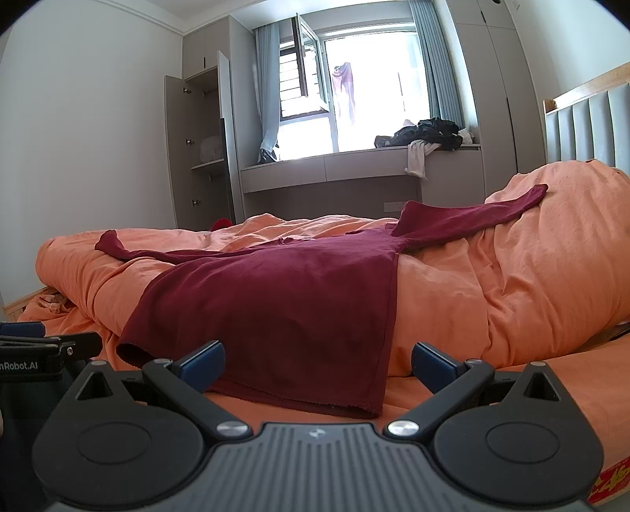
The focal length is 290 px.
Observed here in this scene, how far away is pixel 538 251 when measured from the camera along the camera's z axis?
12.63 inches

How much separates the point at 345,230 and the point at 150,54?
7.459 feet

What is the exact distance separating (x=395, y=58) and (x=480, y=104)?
118.8cm

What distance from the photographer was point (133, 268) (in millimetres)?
440

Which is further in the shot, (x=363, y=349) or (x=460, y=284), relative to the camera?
(x=460, y=284)

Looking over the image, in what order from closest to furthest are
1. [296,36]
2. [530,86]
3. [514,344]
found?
1. [514,344]
2. [530,86]
3. [296,36]

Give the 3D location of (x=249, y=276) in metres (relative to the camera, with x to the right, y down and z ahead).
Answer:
(-0.082, 0.007, 0.342)

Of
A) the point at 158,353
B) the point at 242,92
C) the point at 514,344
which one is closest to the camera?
the point at 514,344

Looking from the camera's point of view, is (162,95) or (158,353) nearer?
(158,353)

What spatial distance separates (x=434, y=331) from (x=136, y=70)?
2.443m

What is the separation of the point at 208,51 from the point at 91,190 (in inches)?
60.84

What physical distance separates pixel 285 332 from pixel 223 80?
216.7 centimetres

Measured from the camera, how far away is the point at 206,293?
1.083 ft

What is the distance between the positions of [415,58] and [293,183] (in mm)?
1772

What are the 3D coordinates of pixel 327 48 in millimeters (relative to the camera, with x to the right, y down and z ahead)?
(92, -2197, 2242)

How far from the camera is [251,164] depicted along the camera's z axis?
219.2 cm

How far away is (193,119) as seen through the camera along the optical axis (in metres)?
2.131

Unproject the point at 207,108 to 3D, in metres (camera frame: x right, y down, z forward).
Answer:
(-1.035, -1.520, 2.268)

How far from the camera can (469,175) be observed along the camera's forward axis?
64.71 inches

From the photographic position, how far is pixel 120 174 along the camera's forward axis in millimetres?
1520

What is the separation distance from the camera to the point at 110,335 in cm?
42.2

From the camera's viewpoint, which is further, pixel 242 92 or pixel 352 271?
pixel 242 92

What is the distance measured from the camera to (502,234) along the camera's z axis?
0.428 m
